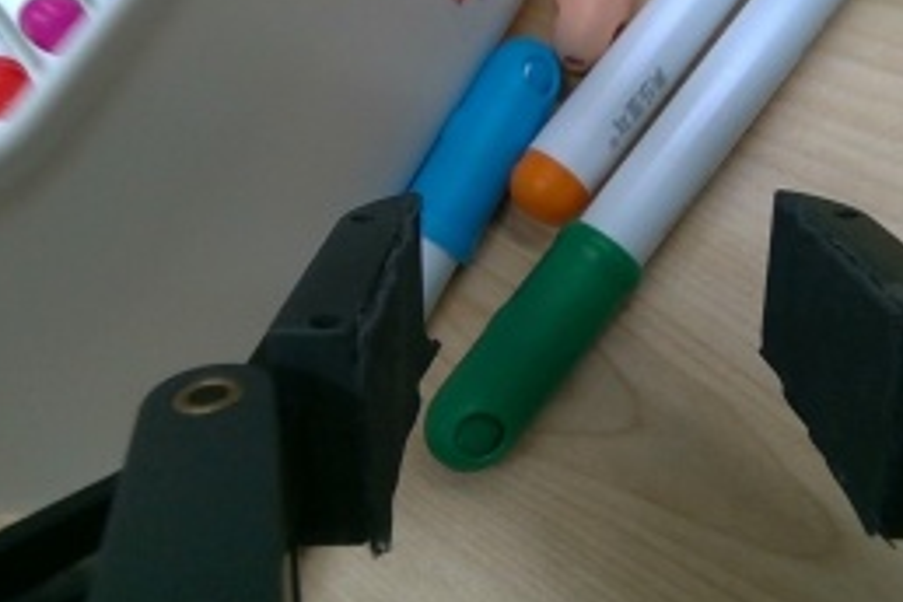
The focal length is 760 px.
Prompt: If you kept only the pixel columns with index above width / 2, would the orange-capped marker at <589, 134> still be visible?
(1) yes
(2) no
Response: (1) yes

Prompt: When handing tools across in bottom-to-top image order, which of the green cap at <544, 327> or the blue-capped marker at <502, 110> passes over first?
(1) the green cap
(2) the blue-capped marker
Response: (1) the green cap

